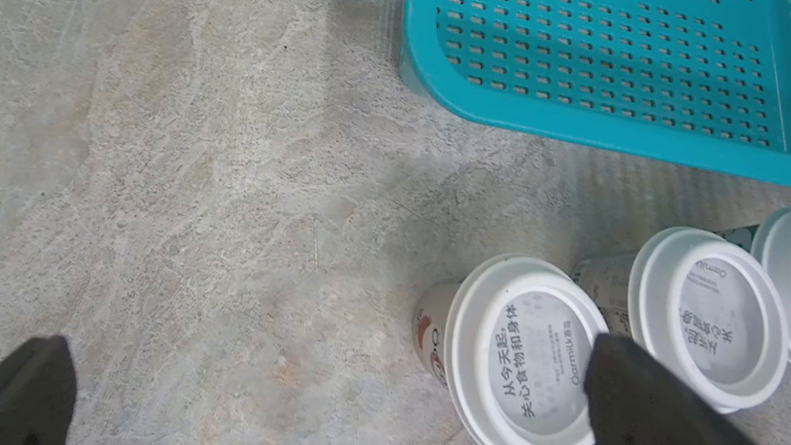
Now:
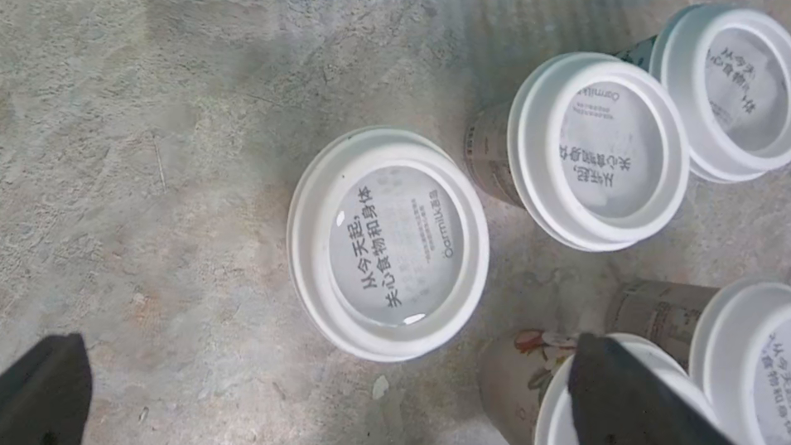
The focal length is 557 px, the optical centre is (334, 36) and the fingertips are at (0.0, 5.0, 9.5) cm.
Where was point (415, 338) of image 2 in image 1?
out of view
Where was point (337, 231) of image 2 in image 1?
[491, 338]
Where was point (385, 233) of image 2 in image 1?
[525, 349]
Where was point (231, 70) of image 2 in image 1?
[382, 176]
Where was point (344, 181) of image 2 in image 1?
[506, 295]
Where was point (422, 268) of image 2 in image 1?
[553, 388]
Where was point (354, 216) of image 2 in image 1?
[501, 328]
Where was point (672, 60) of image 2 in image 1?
[772, 252]
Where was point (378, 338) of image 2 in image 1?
[522, 441]
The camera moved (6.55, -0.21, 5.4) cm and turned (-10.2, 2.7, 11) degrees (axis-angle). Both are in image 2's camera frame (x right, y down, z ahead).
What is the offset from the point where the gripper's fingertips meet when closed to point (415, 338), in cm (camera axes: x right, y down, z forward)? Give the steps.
In image 1: out of view, so can't triangulate
Depth ≈ 17.8 cm
Right of the camera ≈ 2.6 cm
Down from the camera ≈ 9.0 cm
Offset = (right, down, depth) - fingertips = (2.6, 9.0, 17.8) - (0.0, 5.0, 9.5) = (2.6, 4.0, 8.3) cm
If I closed now, would that point be between the fingertips? no
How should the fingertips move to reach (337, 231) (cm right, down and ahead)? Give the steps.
In image 1: (491, 338)
Lens distortion: small
Without the rotation = (491, 338) rotated by (10.2, -2.7, -11) degrees = (494, 188)
Shift in x = 494 - 337 = 157 px
Pixels from centre = 494 - 334 = 160 px
Depth = (focal length × move right - pixels from centre × move ahead) / shift = (557 × 6.55 - 160 × 5.4) / 157 = (3648.35 - 864) / 157 = 2784.35 / 157 = 17.7 cm
Right of the camera ≈ 0.1 cm
Down from the camera ≈ 5.8 cm
Offset = (right, down, depth) - fingertips = (0.1, 5.8, 17.7) - (0.0, 5.0, 9.5) = (0.1, 0.8, 8.2) cm
If I closed now, would that point be between the fingertips? no
